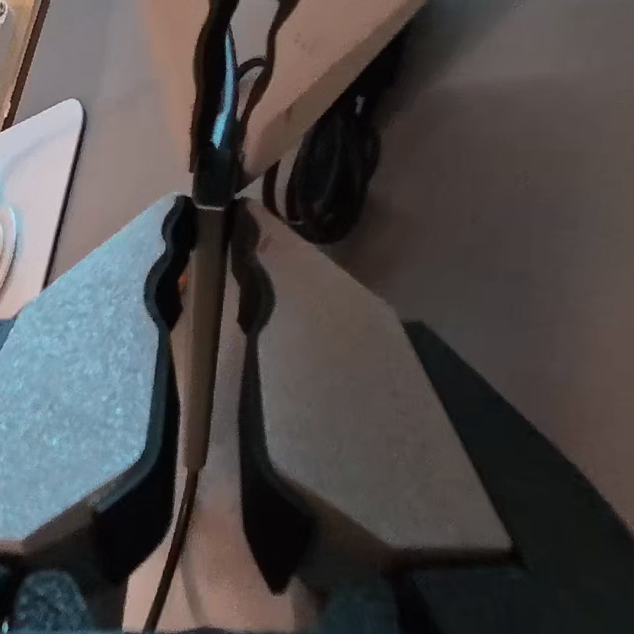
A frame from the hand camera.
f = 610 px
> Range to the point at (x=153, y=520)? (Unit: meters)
0.076 metres
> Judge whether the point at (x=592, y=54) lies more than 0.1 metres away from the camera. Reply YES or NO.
YES
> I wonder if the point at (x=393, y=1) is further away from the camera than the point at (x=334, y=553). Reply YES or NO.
YES
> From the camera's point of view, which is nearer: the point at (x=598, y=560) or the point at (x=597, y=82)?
the point at (x=598, y=560)
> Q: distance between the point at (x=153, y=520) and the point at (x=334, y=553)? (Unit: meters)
0.023 metres
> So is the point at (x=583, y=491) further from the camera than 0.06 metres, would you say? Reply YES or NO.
YES
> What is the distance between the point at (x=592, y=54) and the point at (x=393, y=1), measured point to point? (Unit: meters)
0.104 metres
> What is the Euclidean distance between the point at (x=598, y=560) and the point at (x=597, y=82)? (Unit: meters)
0.155 metres
